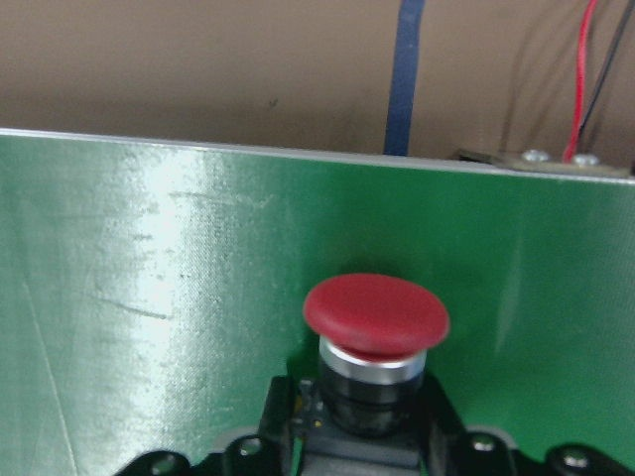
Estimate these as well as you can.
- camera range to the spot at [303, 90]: 20.2 cm
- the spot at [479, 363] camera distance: 14.9 cm
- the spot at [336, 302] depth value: 12.9 cm
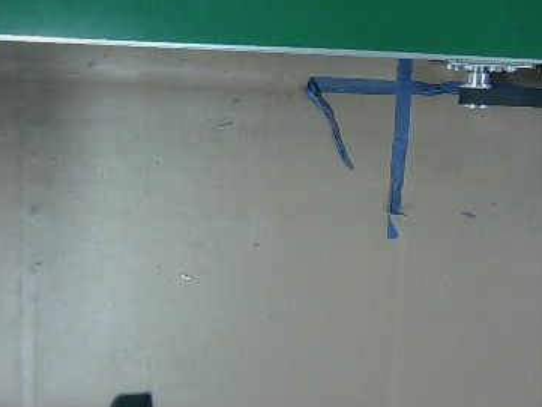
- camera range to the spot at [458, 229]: 46.9 cm
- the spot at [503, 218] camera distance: 46.7 cm
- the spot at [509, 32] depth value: 37.9 cm
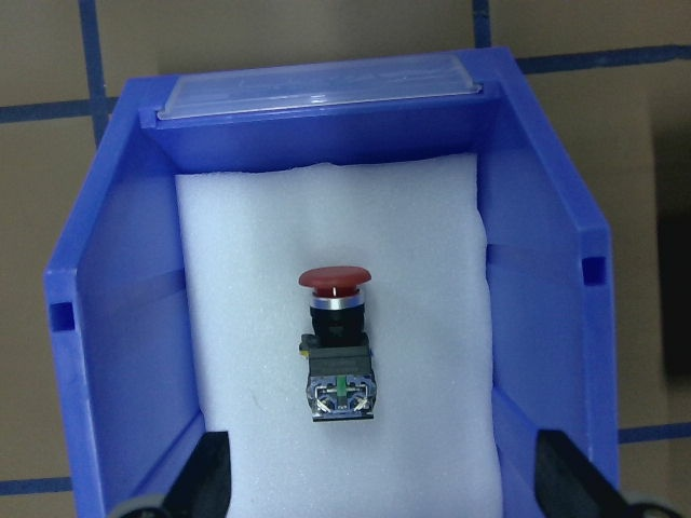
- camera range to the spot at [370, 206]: 28.4 cm
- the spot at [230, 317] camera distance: 28.9 cm
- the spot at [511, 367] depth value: 26.1 cm
